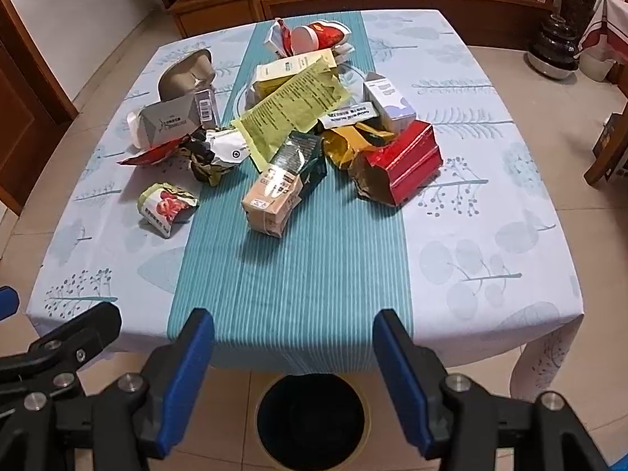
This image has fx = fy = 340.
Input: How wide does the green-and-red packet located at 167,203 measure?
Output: 0.054m.
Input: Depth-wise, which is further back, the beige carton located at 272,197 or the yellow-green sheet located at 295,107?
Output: The yellow-green sheet.
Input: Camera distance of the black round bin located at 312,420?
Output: 0.742m.
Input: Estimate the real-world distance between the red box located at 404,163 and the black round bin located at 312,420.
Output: 0.690m.
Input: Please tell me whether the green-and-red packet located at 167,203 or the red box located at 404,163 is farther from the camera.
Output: The green-and-red packet.
